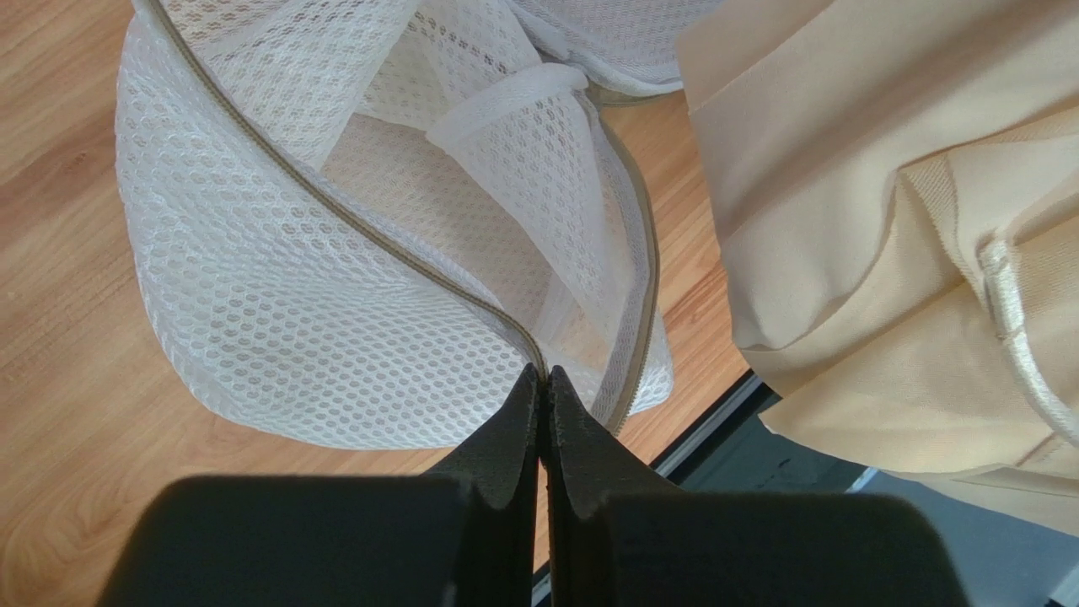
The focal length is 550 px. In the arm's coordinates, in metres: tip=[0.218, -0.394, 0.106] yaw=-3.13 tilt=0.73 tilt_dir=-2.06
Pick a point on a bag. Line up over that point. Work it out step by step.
Bag: pixel (342, 300)
Spot straight below the gripper: (486, 326)
Offset right in the image ≈ -0.048 m
Offset up in the image ≈ 0.014 m
Image right, in the arm's axes = (cos(yaw), sin(yaw)) = (cos(-3.13), sin(-3.13)) = (-1.000, -0.012)
Image up, in the arm's axes = (-sin(yaw), cos(yaw)) = (0.012, -1.000)
Move = offset right · image right + offset up · image up = -0.048 · (-1.000, -0.012) + 0.014 · (0.012, -1.000) = (0.048, -0.013) m
Target = tip + move = (0.218, -0.394) + (0.048, -0.013) = (0.266, -0.407) m
Length of the move = √(0.048² + (-0.013)²) = 0.050 m
Lined up before moving (within 0.02 m)? 0.050 ≥ 0.02, so no
